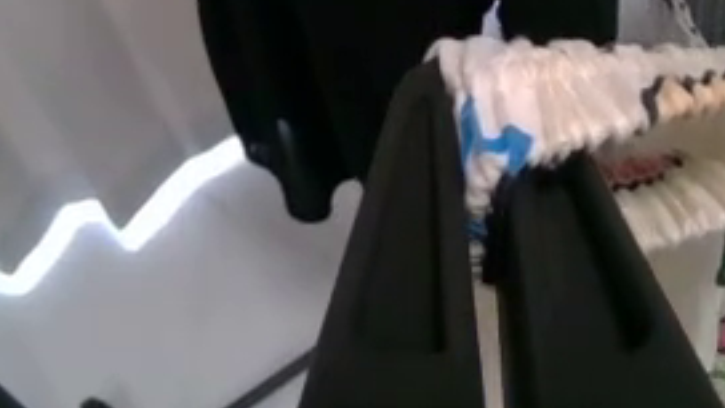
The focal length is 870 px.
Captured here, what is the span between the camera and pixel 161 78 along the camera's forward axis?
1.177 m

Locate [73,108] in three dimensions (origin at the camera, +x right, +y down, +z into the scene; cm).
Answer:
(-37.6, -12.7, 112.8)

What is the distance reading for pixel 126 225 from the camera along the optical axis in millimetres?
1303

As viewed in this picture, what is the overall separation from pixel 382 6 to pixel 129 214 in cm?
77.8

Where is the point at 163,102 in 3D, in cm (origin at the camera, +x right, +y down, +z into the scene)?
(-27.7, -14.3, 120.4)

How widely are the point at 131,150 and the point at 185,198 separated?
0.138m

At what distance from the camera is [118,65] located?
1130mm

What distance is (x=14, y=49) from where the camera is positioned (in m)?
1.037

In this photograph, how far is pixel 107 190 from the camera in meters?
1.255

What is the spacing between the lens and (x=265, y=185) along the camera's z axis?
4.398 feet

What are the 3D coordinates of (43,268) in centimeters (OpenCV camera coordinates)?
(-46.1, 8.9, 128.3)

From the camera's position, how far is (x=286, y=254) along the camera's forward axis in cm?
127.7

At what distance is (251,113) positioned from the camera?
82.2 cm

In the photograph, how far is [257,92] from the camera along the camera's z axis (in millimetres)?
786
